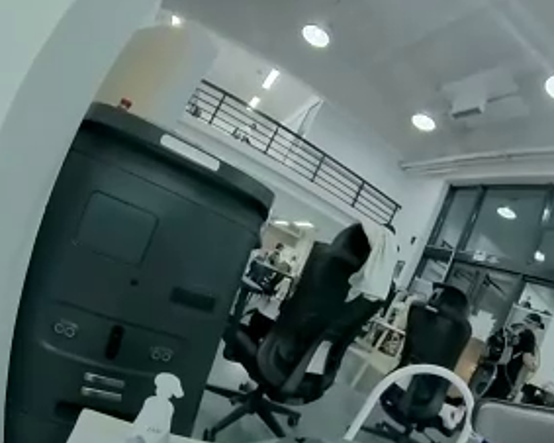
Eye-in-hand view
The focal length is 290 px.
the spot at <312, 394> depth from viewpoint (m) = 1.1
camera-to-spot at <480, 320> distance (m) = 4.6
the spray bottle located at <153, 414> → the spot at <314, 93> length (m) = 6.7
